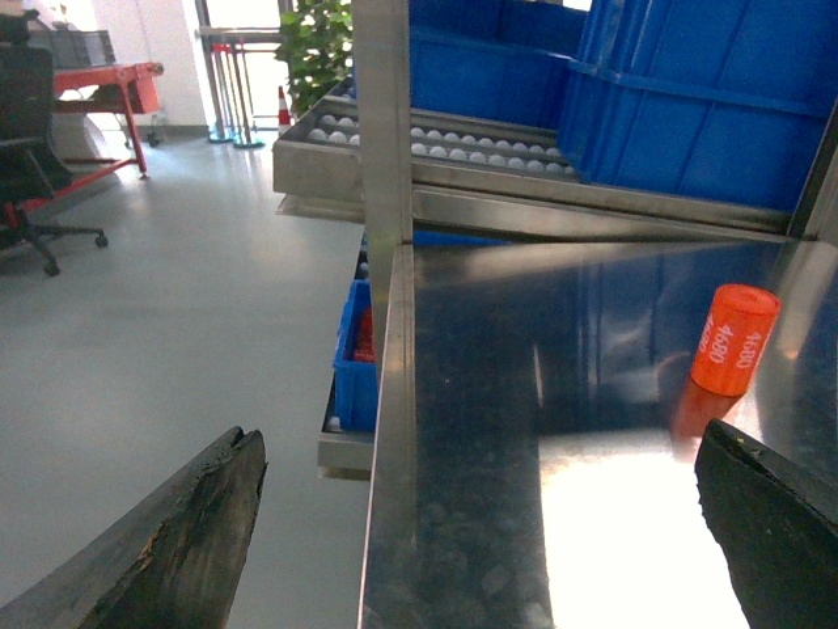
the round orange capacitor tip-to-tip length (millimetres) = 90
range to the round orange capacitor (millimetres) = 401
